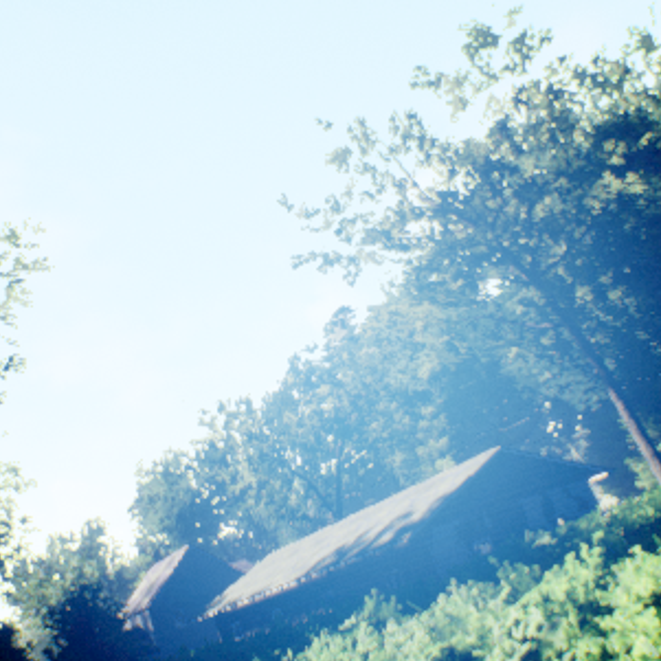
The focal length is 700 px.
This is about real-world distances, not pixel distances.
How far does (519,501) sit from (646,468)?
41.5m

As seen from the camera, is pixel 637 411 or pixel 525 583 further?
pixel 637 411

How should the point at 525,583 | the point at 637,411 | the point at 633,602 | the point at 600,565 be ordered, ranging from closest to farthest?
1. the point at 633,602
2. the point at 600,565
3. the point at 525,583
4. the point at 637,411

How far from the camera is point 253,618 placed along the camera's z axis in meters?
37.2

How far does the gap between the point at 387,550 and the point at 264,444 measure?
31407 millimetres

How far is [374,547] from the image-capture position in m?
26.7

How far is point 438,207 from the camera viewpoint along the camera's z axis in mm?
35524

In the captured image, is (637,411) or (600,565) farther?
(637,411)

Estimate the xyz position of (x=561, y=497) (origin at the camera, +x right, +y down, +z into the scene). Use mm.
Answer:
(9811, 7230, 31087)

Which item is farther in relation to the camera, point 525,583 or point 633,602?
point 525,583

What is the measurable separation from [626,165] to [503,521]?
47.0 meters

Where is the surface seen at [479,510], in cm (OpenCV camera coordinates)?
(579, 716, 2832)

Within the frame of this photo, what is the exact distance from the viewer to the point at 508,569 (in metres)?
8.08

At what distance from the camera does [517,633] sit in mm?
6475

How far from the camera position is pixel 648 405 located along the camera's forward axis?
65.6 meters

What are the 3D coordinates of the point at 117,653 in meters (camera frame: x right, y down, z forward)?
(-6.18, 9.30, 19.95)

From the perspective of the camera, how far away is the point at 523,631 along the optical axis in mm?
7112

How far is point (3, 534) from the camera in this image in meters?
60.6

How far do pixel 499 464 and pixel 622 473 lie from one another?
59.2 metres

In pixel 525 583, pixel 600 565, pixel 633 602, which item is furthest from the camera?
pixel 525 583

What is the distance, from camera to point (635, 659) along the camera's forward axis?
541 centimetres

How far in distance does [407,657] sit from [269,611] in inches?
1190

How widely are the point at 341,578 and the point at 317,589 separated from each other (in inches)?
85.7
